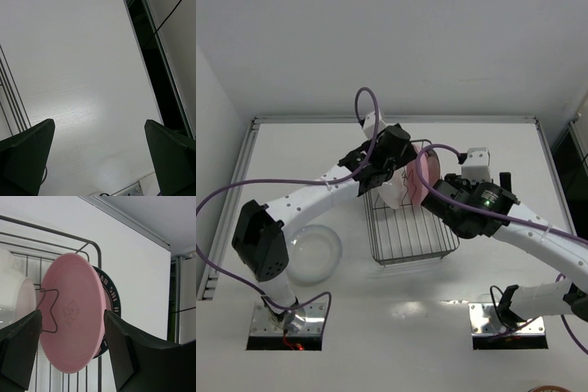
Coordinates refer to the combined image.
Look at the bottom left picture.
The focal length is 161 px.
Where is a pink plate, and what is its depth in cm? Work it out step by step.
Position in the image: (77, 298)
Endpoints: (72, 253), (72, 373)
Size in pixels = 373 - 253 = 120 px
True size: about 19.0 cm
Distance from the camera = focal length * true size / size in pixels = 161 * 19.0 / 120 = 25.5 cm
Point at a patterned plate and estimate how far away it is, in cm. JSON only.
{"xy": [112, 298], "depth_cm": 27.0}
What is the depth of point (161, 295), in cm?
61.1
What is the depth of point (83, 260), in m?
0.241
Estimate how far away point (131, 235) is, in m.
0.545
